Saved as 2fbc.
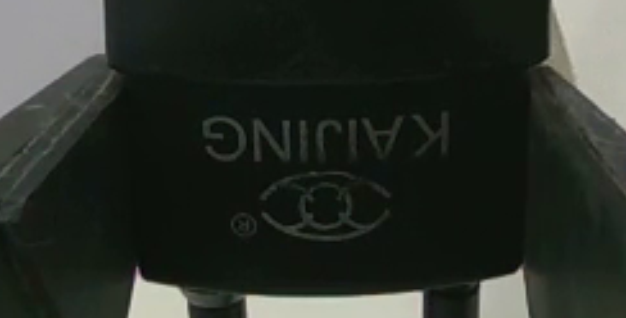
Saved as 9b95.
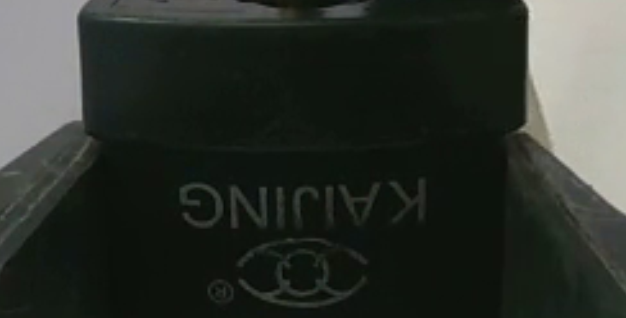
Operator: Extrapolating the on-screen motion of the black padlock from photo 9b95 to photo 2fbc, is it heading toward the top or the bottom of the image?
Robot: The top
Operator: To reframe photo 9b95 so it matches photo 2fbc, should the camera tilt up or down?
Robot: Down
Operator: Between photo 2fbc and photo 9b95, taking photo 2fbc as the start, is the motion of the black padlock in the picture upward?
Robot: No
